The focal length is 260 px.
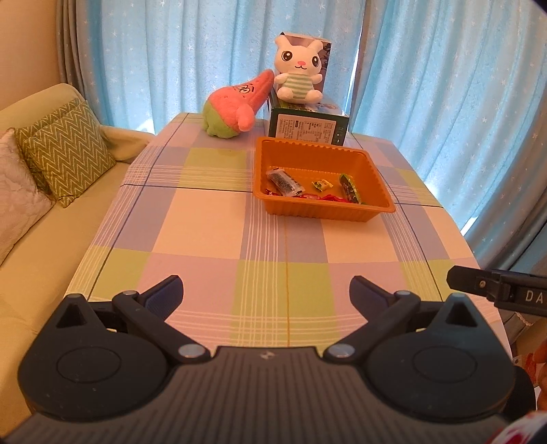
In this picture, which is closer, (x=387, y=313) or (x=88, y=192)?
(x=387, y=313)

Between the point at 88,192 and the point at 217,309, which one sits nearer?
the point at 217,309

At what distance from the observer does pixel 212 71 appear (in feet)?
2.824

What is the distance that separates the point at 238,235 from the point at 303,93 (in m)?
0.392

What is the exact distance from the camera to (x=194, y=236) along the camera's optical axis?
0.423 m

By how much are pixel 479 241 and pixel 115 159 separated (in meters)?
1.986

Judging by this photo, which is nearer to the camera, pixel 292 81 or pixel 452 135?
pixel 292 81

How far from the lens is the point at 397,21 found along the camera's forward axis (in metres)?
0.611

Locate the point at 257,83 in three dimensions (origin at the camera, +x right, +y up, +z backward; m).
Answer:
(-0.029, 0.379, -0.658)

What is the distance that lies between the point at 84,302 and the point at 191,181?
0.479 metres

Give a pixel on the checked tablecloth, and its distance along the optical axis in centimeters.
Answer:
(205, 222), 45.0 centimeters

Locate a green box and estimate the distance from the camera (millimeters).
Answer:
(308, 128), 619 millimeters

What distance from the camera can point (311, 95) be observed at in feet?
1.904

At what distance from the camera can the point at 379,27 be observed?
61.2 centimetres

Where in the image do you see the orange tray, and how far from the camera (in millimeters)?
(301, 150), 574 millimeters

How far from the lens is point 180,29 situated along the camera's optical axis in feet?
2.558

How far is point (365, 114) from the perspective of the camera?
0.889m

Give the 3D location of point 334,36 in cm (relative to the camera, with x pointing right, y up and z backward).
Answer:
(21.7, 59.3, -66.6)

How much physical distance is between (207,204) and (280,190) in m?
0.150

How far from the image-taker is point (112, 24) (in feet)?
2.588
